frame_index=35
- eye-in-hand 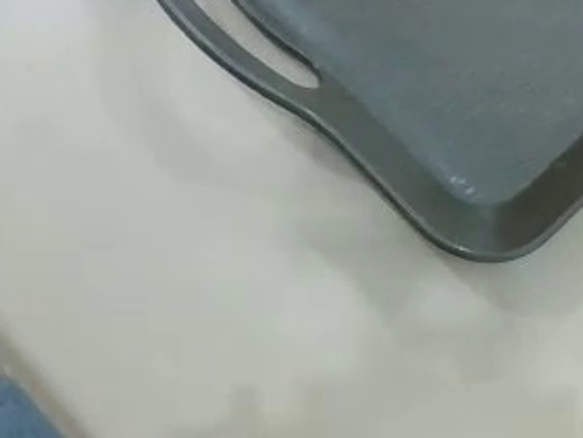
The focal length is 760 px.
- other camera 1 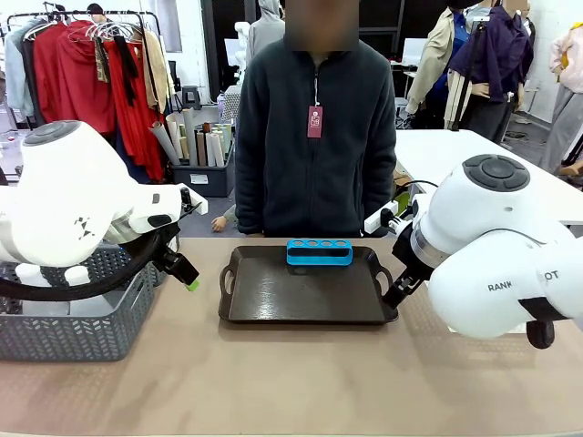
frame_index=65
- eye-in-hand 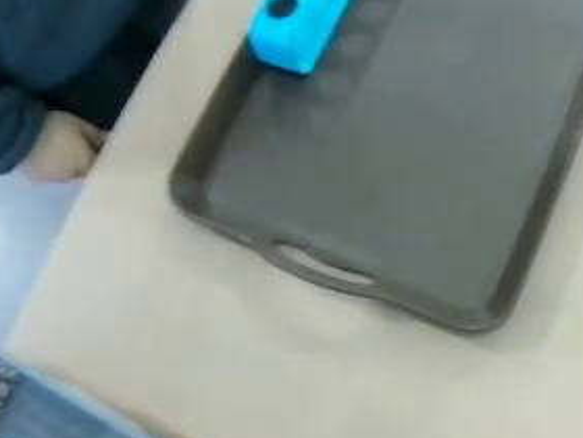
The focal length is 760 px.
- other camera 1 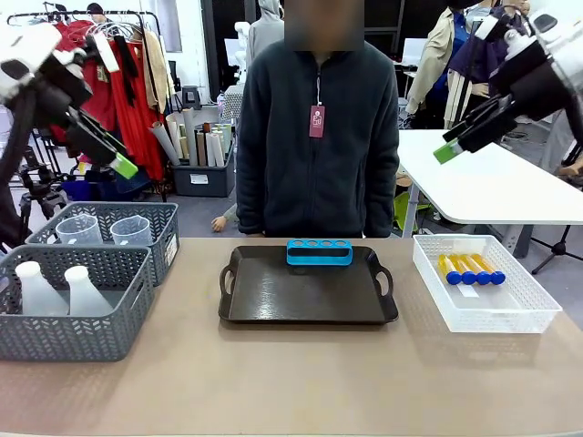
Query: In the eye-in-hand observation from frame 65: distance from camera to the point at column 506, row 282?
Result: Approx. 0.53 m
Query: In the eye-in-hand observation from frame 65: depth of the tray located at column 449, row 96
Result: Approx. 0.60 m
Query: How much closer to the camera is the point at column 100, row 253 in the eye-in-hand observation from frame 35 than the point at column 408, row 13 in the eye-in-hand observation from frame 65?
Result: 0.32 m
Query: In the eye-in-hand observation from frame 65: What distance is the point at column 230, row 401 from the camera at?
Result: Approx. 0.56 m
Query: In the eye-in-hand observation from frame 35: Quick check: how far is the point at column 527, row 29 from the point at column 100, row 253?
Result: Approx. 0.20 m
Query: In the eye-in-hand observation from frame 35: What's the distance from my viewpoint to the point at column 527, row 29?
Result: Approx. 0.29 m
